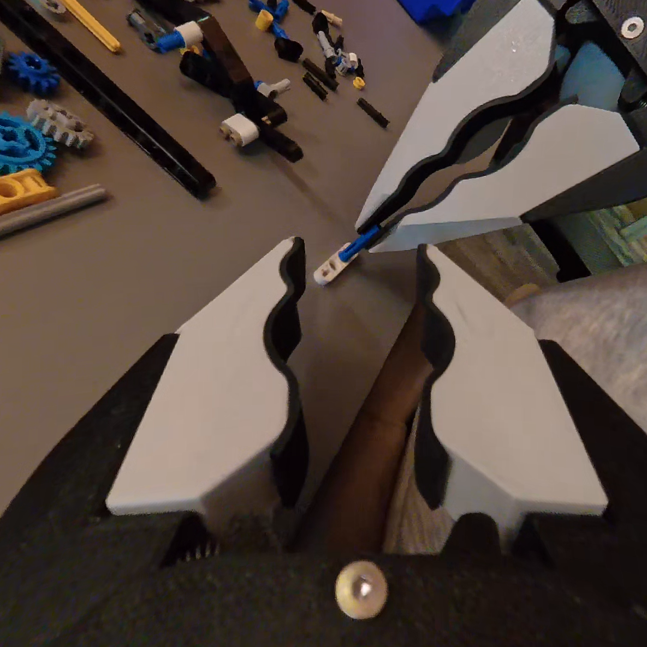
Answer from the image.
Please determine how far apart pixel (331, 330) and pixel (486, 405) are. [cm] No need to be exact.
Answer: roughly 11 centimetres
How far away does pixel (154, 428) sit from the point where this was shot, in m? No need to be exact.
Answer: Roughly 0.08 metres from the viewpoint.
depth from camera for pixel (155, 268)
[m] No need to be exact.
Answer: Depth: 0.15 metres.
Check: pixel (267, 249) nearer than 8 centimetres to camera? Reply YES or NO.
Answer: NO
